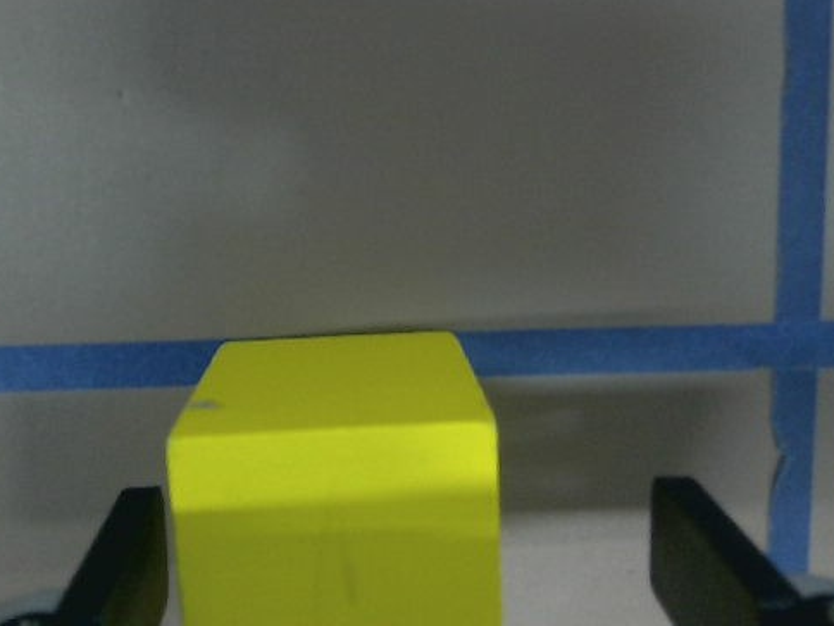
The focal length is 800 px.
You point straight at the block at (333,461) after moving 13 mm to the left and 25 mm up.
